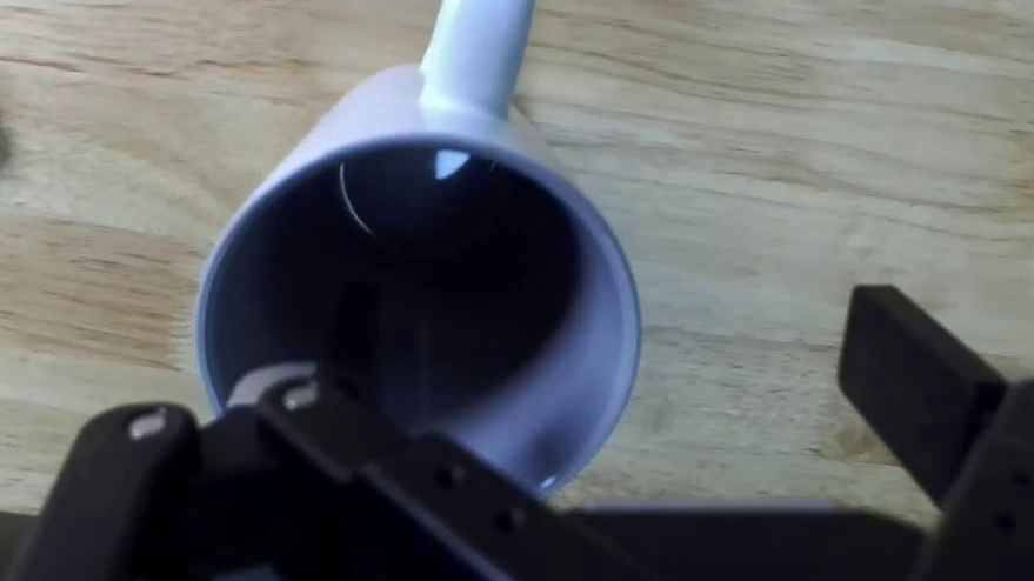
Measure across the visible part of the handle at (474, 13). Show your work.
Physical size ≈ 1.8 cm
Endpoints: (442, 5), (530, 27)
Apparent size = √((530 − 442)² + (27 − 5)²) = 91 px
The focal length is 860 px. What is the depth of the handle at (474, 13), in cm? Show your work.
Depth = focal length × physical size / apparent size = 860 × 1.8 / 91 = 17.0 cm
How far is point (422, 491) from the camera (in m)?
0.09
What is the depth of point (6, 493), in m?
0.32
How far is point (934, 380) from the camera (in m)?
0.13
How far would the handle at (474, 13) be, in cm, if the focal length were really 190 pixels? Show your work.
Depth = focal length × physical size / apparent size = 190 × 1.8 / 91 = 3.8 cm
